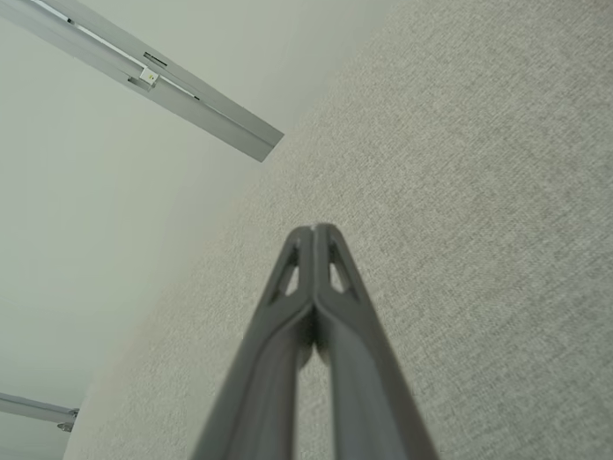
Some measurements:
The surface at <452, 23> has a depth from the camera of 26.1 cm.
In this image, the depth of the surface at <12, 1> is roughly 56.7 cm.
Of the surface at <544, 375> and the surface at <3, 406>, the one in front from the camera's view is the surface at <544, 375>.
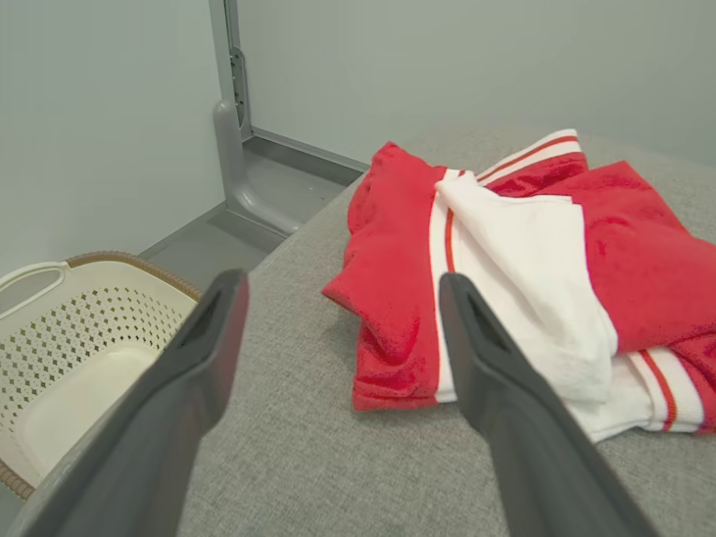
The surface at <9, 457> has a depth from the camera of 41.9 cm.
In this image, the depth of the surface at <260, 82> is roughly 94.6 cm.
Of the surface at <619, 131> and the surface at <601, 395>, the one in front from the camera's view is the surface at <601, 395>.
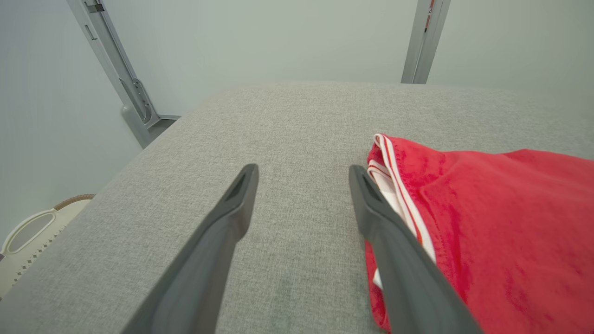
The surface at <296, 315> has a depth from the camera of 13.9 cm.
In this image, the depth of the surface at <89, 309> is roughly 15.0 cm.
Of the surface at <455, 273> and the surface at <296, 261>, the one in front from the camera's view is the surface at <455, 273>.
